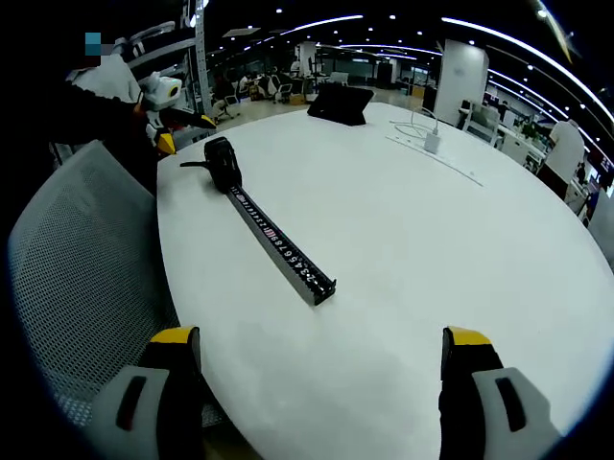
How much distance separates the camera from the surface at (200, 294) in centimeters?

19.1 cm.

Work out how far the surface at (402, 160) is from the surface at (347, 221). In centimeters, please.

25.3 cm.

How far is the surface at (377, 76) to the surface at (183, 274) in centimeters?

656.3 cm.

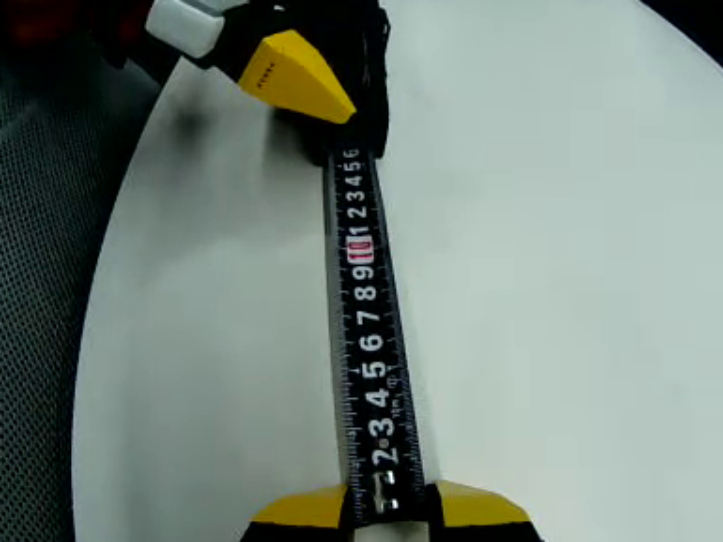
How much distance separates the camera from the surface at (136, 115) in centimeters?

26.5 cm.

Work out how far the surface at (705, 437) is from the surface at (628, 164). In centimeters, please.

15.4 cm.

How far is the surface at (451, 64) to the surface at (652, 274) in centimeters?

18.8 cm.

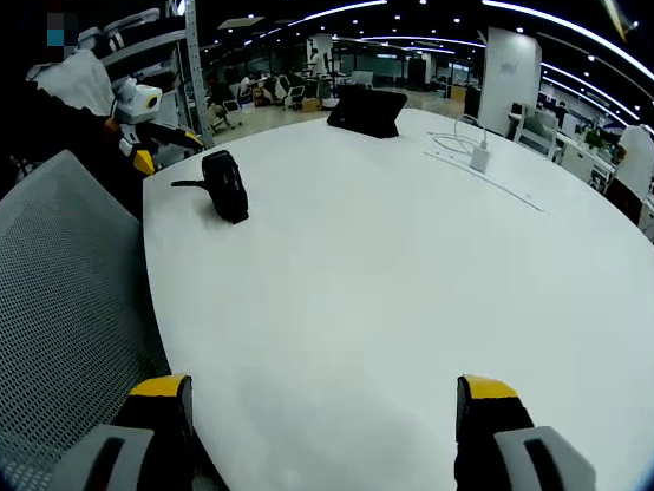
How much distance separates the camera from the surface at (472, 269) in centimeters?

24.8 cm.

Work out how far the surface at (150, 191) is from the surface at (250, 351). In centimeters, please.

47.7 cm.

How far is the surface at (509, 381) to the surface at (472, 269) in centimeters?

13.3 cm.

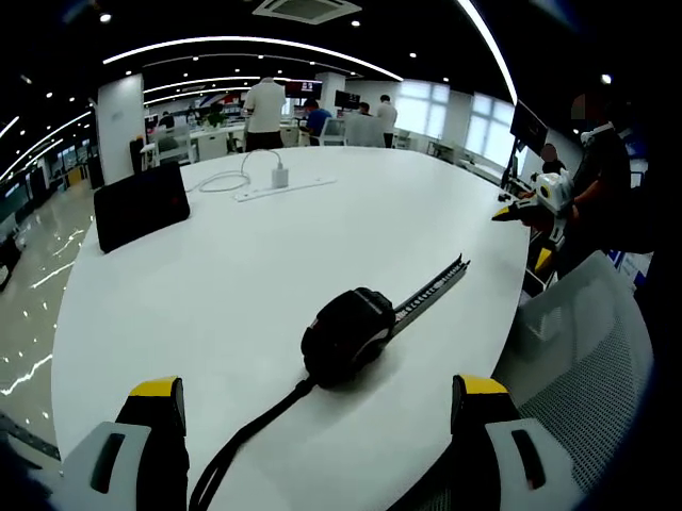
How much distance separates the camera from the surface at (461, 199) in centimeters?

72.6 cm.

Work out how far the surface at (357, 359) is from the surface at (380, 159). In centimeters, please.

111.9 cm.

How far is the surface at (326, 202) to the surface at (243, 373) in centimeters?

42.1 cm.

